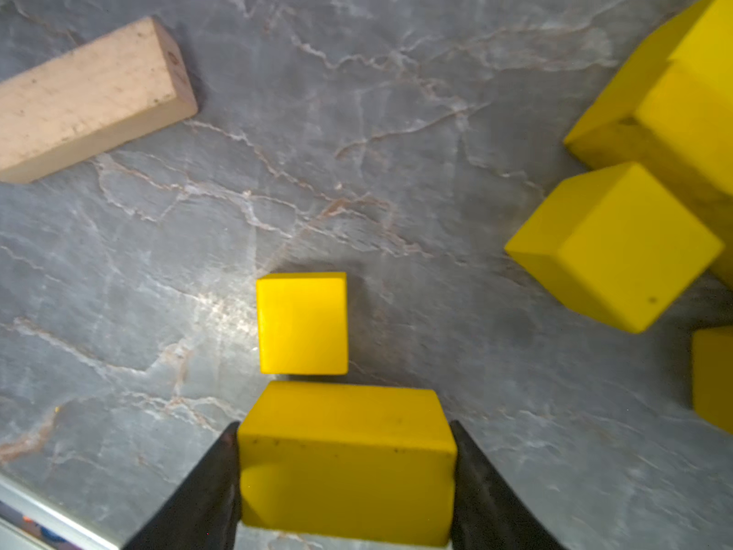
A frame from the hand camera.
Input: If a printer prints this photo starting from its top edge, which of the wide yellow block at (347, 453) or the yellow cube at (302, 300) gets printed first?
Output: the yellow cube
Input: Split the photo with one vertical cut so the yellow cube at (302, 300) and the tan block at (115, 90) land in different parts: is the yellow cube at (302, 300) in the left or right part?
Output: right
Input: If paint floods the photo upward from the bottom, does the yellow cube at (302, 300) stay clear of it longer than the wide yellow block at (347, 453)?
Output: yes
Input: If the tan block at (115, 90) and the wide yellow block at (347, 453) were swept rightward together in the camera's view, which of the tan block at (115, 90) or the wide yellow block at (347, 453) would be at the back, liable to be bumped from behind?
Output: the tan block
